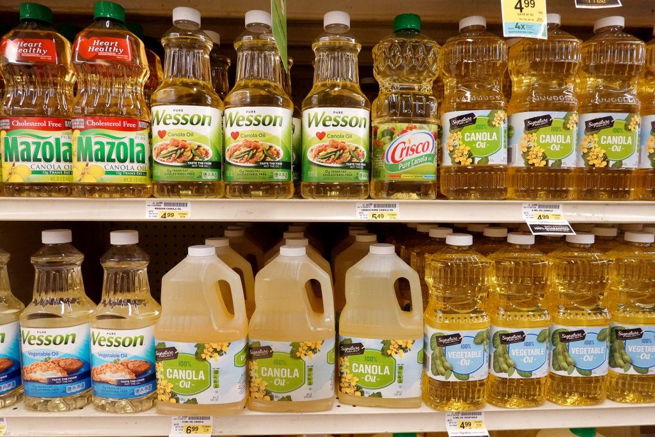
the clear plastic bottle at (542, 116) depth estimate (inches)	28.3
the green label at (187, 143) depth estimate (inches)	27.1
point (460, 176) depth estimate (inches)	30.2
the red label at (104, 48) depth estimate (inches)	27.7
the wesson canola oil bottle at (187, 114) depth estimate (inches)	27.0
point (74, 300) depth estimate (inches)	29.5
